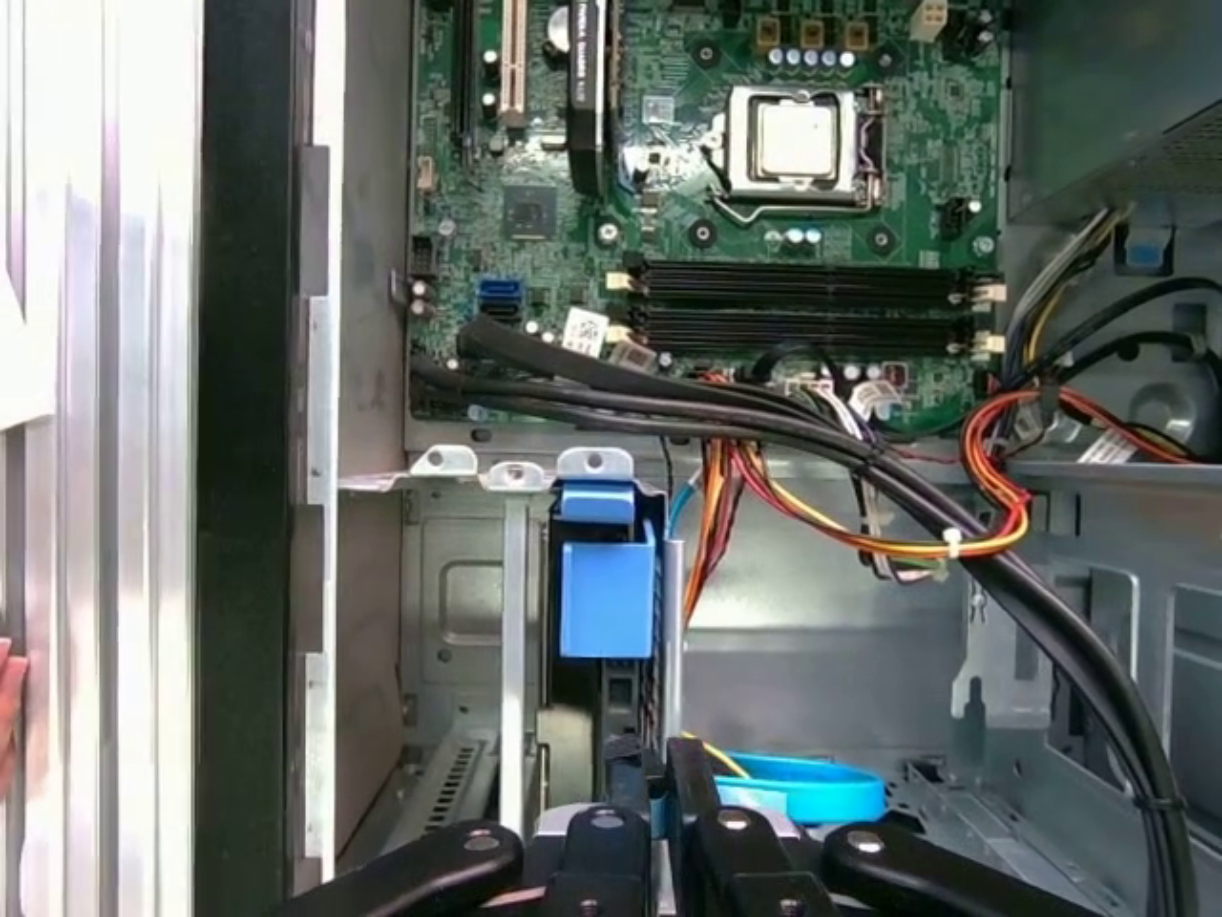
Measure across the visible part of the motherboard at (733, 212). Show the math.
True size ≈ 24.7 cm
Endpoints: (411, 209), (997, 215)
Apparent size = √((997 − 411)² + (215 − 209)²) = 586 px
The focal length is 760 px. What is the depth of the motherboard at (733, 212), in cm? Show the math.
Depth = focal length × true size / apparent size = 760 × 24.7 / 586 = 32.0 cm
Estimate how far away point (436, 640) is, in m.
0.327
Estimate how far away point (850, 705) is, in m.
0.335
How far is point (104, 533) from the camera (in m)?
0.326
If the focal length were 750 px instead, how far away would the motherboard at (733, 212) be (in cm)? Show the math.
Depth = focal length × true size / apparent size = 750 × 24.7 / 586 = 31.6 cm
